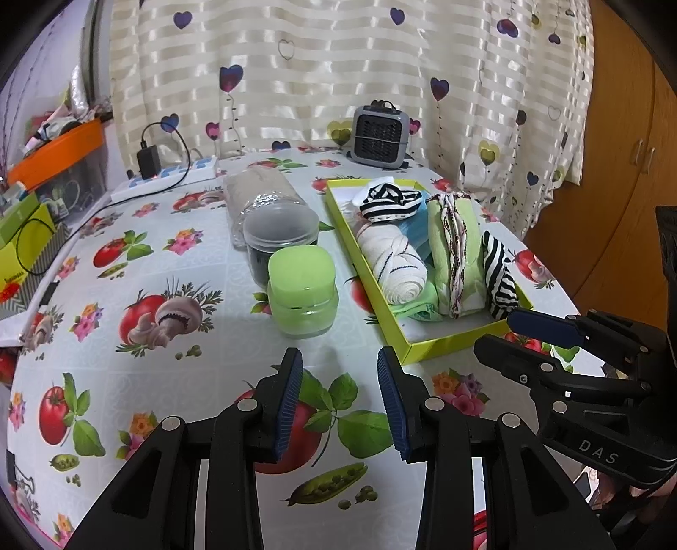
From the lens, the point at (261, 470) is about 13.5 centimeters away.
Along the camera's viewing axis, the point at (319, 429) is 16.0 centimeters out.
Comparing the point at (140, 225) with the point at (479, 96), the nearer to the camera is the point at (140, 225).
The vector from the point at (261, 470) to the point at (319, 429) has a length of 5.1 centimeters.
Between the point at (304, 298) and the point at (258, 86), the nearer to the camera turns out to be the point at (304, 298).
